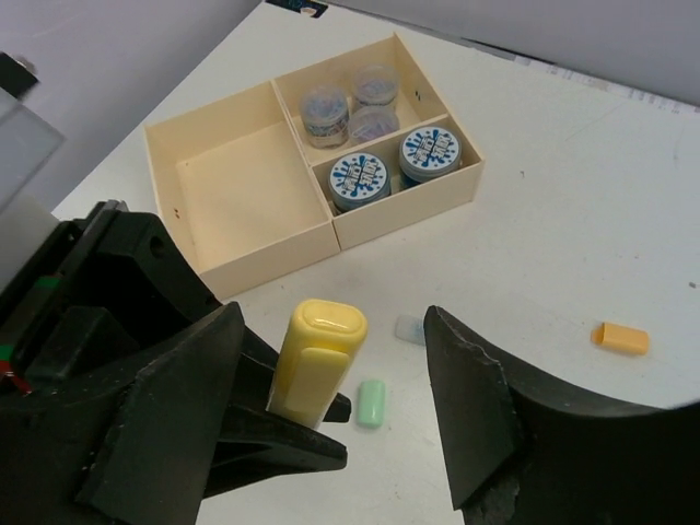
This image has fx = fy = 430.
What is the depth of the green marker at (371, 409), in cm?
38.4
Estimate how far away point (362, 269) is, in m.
0.476
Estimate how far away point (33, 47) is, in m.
0.503
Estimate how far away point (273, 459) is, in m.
0.168
